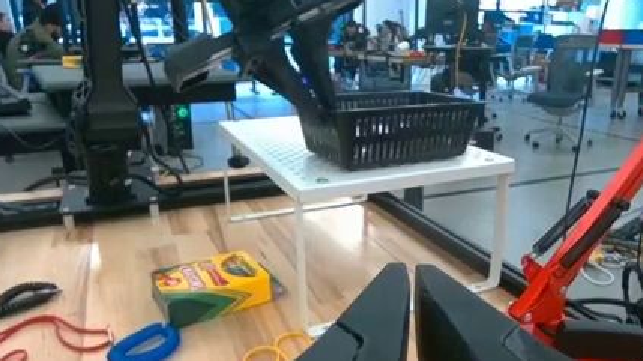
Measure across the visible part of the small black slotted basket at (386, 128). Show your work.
Physical size: about 15.5 cm
Edge pixels: (305, 137), (479, 116)
Size in the image = sqrt((479 - 305)^2 + (137 - 116)^2) = 175 px
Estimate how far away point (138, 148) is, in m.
0.69
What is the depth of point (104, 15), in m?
0.59
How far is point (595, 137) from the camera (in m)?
3.99
